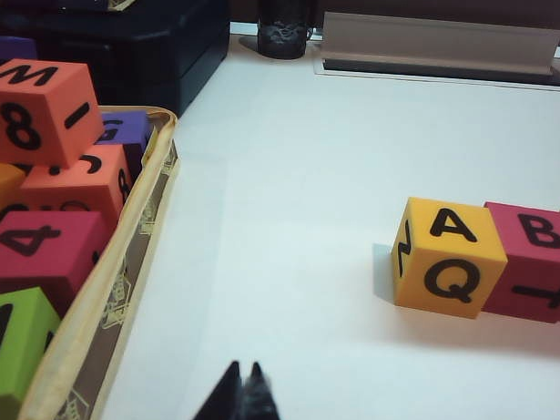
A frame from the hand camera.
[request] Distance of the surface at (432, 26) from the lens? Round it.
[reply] I'd say 25 inches.
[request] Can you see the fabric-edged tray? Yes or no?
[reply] yes
